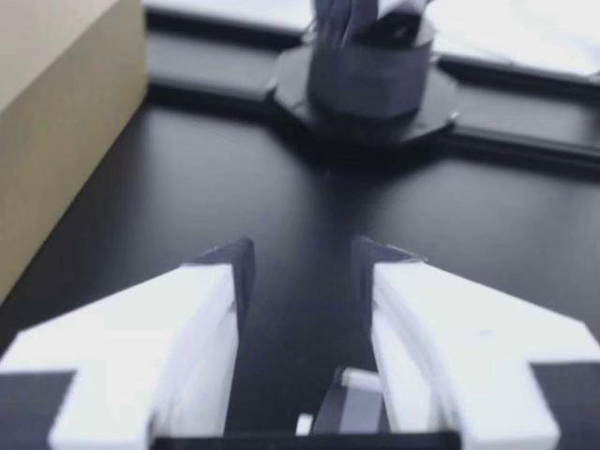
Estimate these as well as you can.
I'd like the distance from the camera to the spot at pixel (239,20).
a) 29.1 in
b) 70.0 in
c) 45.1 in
a) 29.1 in
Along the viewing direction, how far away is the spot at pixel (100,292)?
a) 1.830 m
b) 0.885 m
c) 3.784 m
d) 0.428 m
d) 0.428 m
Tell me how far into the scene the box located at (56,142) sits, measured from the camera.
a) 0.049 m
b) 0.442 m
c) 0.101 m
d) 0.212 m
b) 0.442 m
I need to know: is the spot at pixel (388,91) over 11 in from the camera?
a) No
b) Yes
b) Yes
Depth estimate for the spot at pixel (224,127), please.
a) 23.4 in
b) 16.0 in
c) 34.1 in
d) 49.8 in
a) 23.4 in
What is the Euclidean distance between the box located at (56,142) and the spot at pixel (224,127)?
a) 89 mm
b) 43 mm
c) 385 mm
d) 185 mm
d) 185 mm
